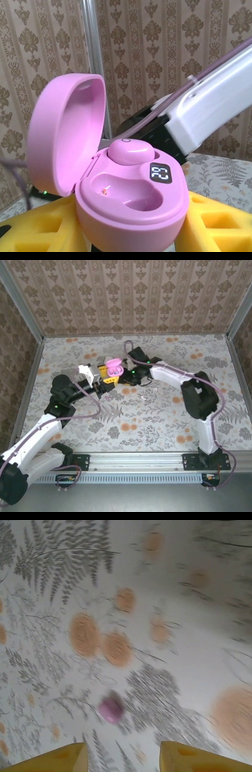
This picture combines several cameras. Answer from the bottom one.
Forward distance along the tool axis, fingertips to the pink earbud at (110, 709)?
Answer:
The pink earbud at (110, 709): 9.1 cm.
